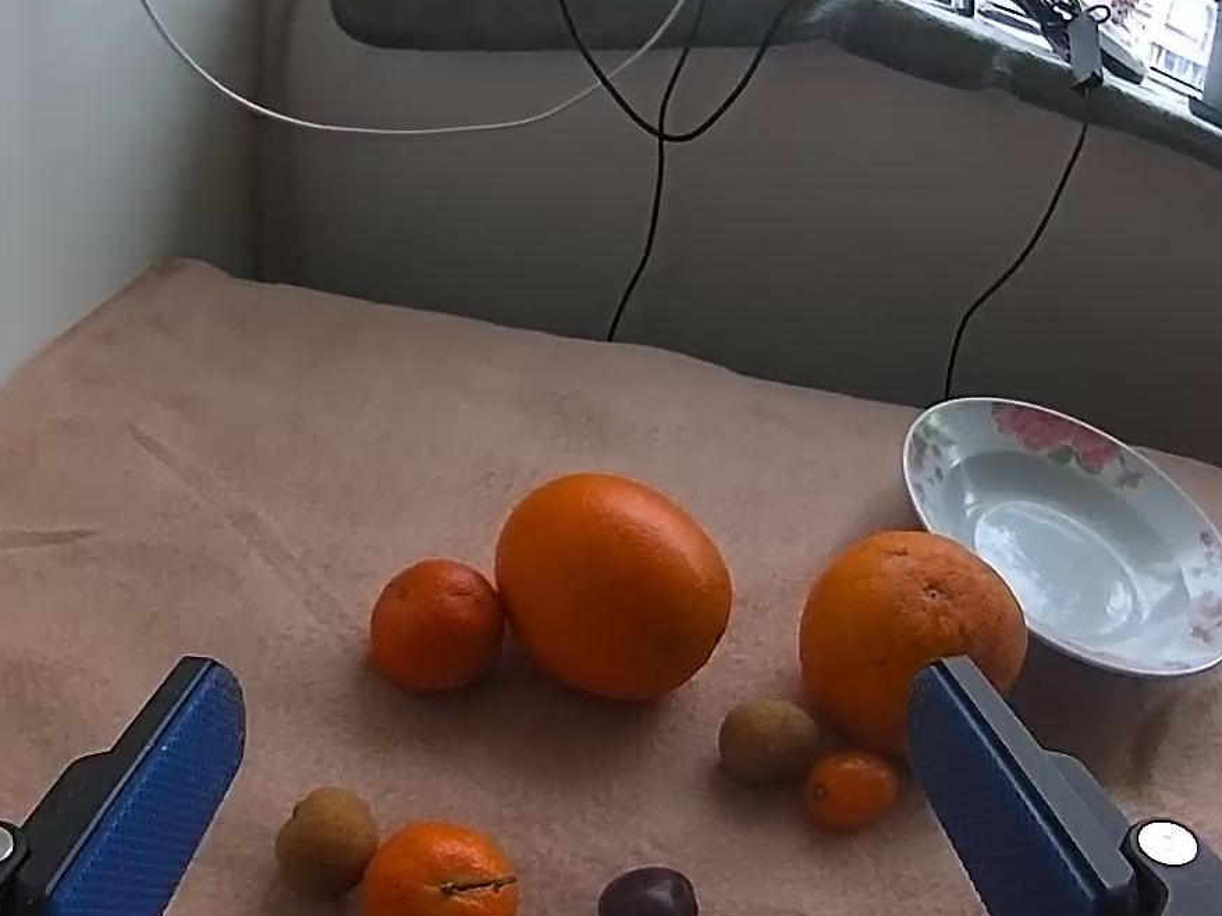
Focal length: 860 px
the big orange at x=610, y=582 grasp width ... 3 inches
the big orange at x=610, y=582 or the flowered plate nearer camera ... The big orange
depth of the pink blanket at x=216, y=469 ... 13 inches
